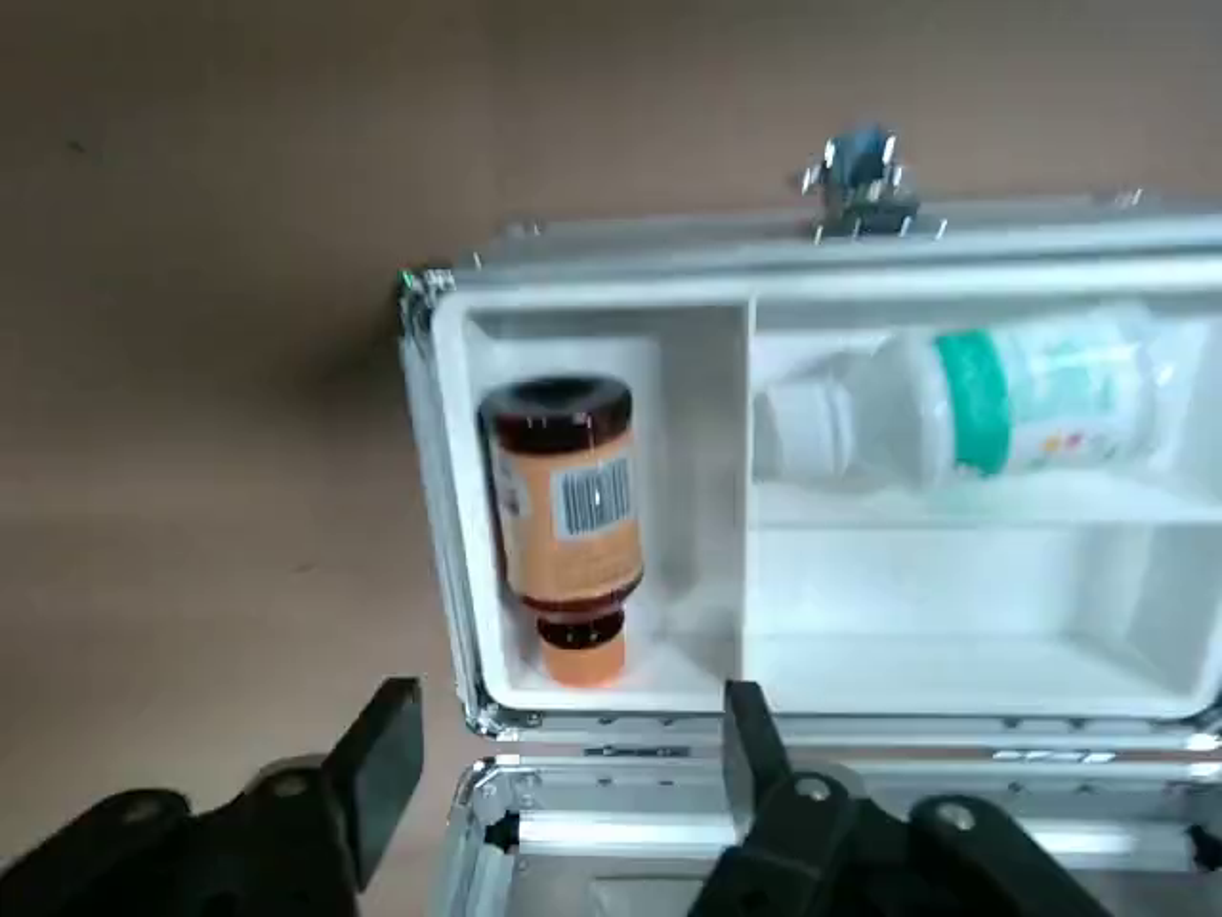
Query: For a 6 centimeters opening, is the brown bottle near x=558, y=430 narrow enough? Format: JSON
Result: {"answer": true}
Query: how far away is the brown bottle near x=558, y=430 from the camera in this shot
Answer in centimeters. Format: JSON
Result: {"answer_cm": 20.8}
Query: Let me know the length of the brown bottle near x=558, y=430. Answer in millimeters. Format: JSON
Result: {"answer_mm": 104}
